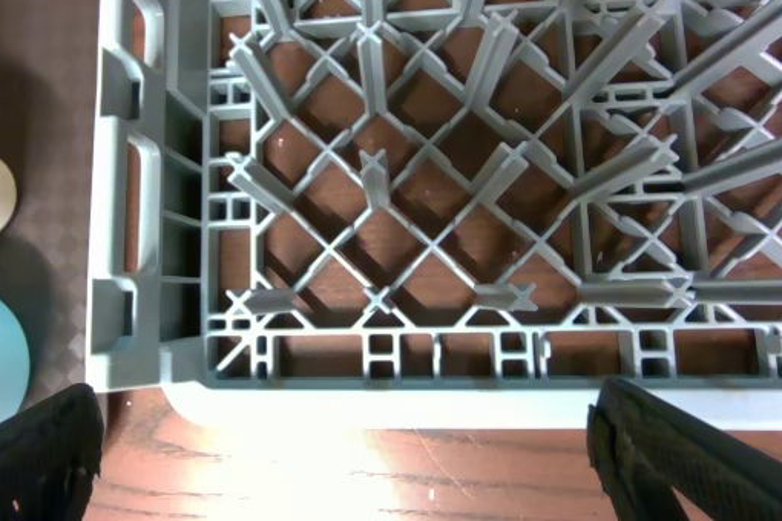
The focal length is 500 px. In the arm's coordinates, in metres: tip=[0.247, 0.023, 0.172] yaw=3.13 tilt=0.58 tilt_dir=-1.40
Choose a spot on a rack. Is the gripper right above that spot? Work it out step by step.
Rack: at (466, 199)
Spot straight below the gripper: (377, 354)
Error right in the image ≈ 0.049 m
Error up in the image ≈ 0.084 m
Image right, in the arm's axes = (cos(yaw), sin(yaw)) = (cos(3.13), sin(3.13)) = (-1.000, 0.012)
Image up, in the arm's axes = (-sin(yaw), cos(yaw)) = (-0.012, -1.000)
Move = error right × image right + error up × image up = 0.049 × (-1.000, 0.012) + 0.084 × (-0.012, -1.000) = (-0.050, -0.083) m
Target = tip + move = (0.247, 0.023) + (-0.050, -0.083) = (0.197, -0.060) m
Length of the move = √((-0.050)² + (-0.083)²) = 0.097 m
Lined up (within 0.02 m)? 0.097 ≥ 0.02, so no
